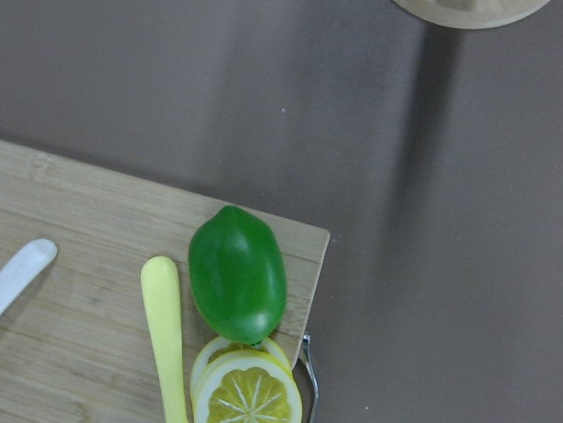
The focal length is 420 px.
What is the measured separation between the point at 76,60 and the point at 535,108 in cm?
30.6

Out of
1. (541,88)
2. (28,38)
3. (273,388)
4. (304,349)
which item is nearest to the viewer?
(273,388)

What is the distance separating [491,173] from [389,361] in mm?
132

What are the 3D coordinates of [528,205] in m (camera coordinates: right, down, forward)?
(0.153, -0.004, 0.261)

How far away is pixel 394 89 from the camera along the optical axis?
0.275m

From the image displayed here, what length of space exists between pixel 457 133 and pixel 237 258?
0.538ft

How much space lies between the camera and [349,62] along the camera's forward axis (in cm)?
27.9

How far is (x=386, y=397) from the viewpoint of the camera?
0.252m

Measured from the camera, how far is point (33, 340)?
0.251 metres

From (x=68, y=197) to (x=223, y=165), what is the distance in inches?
3.82

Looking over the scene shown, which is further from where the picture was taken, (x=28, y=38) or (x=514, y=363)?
(x=28, y=38)

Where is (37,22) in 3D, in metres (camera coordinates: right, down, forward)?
(-0.170, -0.132, 0.294)

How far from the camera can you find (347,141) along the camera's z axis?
0.272 meters

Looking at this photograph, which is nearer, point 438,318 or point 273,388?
point 273,388

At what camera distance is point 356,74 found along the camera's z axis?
0.910ft

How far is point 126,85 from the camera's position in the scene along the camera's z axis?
285mm

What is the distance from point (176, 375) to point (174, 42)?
21.3cm

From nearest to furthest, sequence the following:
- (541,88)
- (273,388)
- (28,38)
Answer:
(273,388)
(541,88)
(28,38)

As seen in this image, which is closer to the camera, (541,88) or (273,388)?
(273,388)

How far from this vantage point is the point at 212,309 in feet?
0.683

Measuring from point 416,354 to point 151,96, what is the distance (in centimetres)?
23.6

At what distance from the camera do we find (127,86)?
0.934ft

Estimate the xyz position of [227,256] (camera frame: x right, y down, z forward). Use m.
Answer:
(-0.027, 0.022, 0.209)
